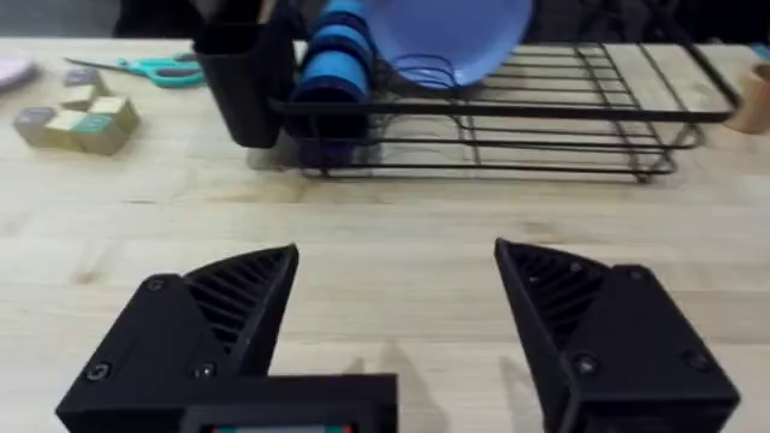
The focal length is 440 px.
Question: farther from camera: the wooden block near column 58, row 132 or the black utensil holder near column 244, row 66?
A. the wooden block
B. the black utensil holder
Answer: A

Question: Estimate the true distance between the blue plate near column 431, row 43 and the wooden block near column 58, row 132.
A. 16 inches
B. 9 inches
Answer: A

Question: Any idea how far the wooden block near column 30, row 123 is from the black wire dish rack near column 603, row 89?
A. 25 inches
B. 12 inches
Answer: A

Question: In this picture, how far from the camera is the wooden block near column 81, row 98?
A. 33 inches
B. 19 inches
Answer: B

